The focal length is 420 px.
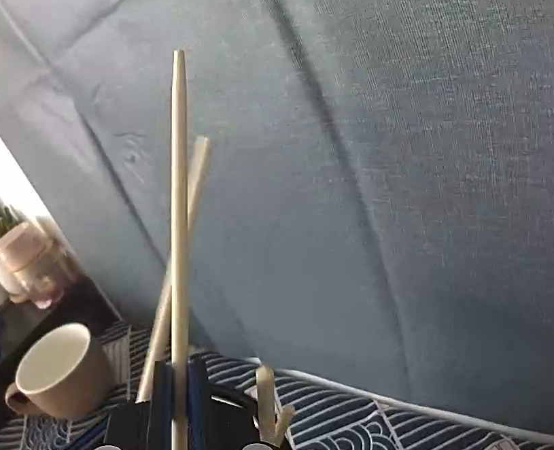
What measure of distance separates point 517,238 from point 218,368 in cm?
30.5

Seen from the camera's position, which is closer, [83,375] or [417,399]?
[417,399]

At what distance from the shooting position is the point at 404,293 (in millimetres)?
222

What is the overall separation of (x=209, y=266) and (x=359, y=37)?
21.1cm

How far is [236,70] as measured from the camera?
0.617ft

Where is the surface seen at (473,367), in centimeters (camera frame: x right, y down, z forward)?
(12.4, 8.0, 22.5)

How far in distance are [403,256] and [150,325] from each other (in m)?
0.343

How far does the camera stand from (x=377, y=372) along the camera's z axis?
282 mm

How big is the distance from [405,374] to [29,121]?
1.217ft

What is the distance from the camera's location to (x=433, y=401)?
10.55 inches

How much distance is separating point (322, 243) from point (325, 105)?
3.25 inches

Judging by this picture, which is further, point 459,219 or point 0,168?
point 0,168

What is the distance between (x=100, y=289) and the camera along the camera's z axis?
48.6cm

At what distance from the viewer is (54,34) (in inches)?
9.10

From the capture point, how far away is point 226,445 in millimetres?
82

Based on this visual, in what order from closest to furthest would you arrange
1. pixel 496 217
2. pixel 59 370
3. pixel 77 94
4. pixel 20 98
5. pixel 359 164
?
pixel 496 217 → pixel 359 164 → pixel 77 94 → pixel 20 98 → pixel 59 370

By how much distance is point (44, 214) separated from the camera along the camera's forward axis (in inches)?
17.64

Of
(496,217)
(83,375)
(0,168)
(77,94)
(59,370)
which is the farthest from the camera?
(0,168)

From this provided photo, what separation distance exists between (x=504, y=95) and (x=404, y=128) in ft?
0.151

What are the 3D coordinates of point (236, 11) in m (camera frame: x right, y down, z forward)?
(-0.013, -0.094, 0.167)

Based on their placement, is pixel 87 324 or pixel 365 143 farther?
pixel 87 324

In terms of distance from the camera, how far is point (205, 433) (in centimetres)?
8.4

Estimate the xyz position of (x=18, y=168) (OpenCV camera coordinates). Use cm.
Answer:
(-28.7, -7.2, 40.8)
